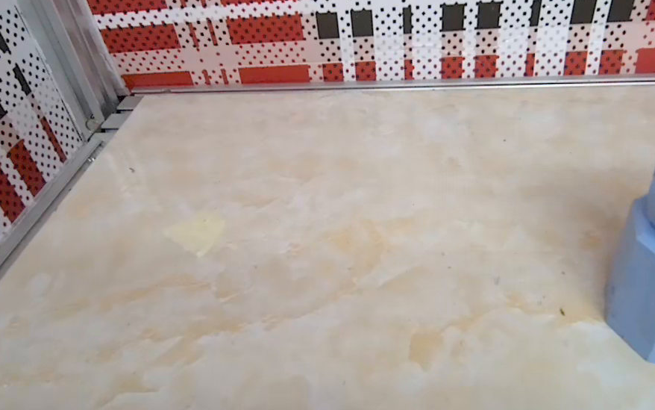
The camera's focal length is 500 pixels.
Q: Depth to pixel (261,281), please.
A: Roughly 11.0 inches.
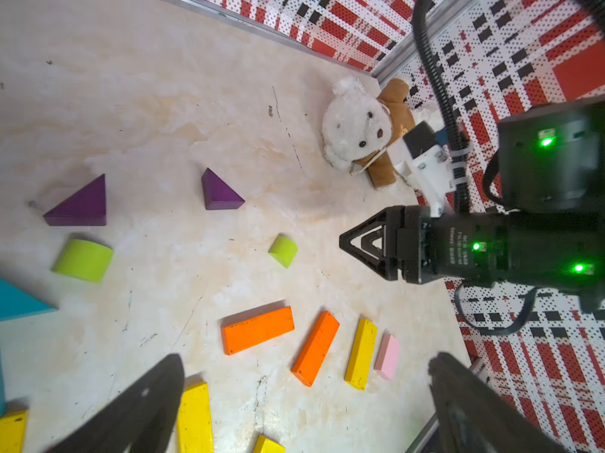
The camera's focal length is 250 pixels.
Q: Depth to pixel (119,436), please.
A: Roughly 2.6 inches.
